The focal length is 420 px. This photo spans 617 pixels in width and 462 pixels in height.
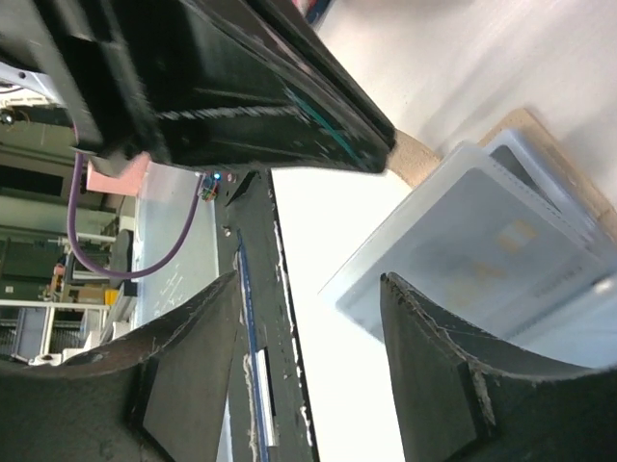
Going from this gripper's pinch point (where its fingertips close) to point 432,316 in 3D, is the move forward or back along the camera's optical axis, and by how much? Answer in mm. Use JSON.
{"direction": "back", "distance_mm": 50}

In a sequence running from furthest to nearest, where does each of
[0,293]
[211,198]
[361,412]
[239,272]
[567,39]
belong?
1. [0,293]
2. [211,198]
3. [239,272]
4. [361,412]
5. [567,39]

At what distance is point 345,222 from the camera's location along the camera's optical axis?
0.858 ft

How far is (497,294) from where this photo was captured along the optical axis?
5.66 inches

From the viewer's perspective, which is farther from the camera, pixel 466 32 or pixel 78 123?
pixel 466 32

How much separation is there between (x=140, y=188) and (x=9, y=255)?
4615 millimetres

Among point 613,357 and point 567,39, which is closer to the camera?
point 613,357

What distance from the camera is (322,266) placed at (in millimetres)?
277

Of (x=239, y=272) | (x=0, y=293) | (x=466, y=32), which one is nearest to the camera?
(x=466, y=32)

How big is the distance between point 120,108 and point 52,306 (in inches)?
154.05

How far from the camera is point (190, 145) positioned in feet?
0.507

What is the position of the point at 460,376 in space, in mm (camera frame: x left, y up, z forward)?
(-25, -24, 69)

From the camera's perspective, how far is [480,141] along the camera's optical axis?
0.600 feet

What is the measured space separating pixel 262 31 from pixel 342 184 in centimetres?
15.5

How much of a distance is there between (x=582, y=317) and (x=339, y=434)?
0.153 meters

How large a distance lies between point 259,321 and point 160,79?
24.0 cm

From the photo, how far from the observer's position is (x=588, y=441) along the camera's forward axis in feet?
0.139

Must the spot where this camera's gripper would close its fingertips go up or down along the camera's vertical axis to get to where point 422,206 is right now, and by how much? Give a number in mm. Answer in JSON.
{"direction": "up", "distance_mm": 25}

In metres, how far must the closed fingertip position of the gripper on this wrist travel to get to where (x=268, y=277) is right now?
0.193

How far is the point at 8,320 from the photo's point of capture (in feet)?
10.717

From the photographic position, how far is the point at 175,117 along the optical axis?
14.3cm

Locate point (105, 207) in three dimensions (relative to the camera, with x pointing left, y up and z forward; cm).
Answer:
(275.1, 31.8, 566.3)

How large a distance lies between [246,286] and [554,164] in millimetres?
269

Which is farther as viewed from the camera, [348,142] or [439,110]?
[439,110]

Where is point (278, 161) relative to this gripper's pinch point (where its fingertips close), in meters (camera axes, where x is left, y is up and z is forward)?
(0.011, 0.043, 0.006)

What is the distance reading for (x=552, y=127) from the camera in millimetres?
157

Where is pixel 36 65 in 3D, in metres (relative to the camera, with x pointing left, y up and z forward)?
(0.095, 0.058, 0.146)
